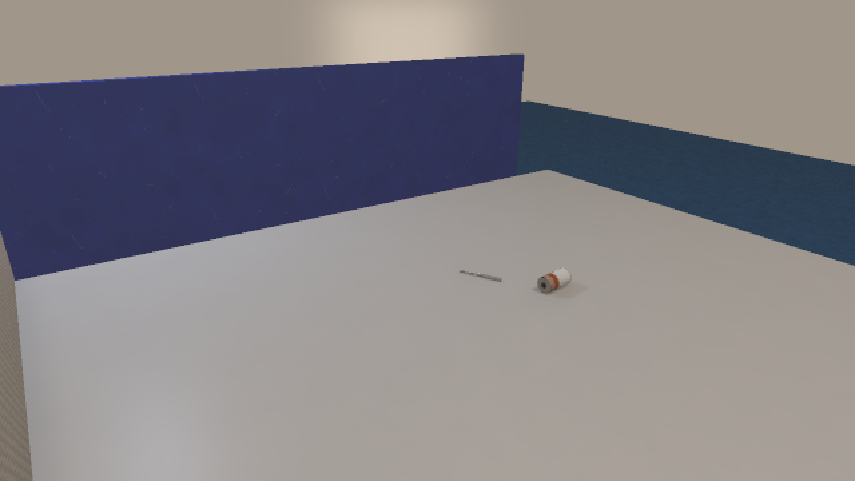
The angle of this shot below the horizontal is 23°.
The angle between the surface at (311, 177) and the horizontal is 90°.
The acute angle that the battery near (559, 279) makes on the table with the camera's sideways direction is 41°.
